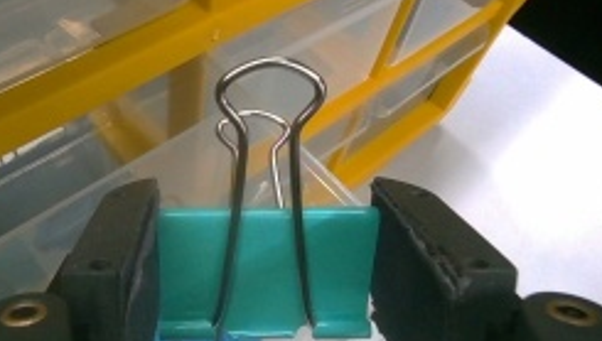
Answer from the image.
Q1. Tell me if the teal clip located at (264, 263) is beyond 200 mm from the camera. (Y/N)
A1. N

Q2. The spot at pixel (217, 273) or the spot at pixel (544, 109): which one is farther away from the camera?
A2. The spot at pixel (544, 109), by depth.

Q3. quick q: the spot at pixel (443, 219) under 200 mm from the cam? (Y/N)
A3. Y

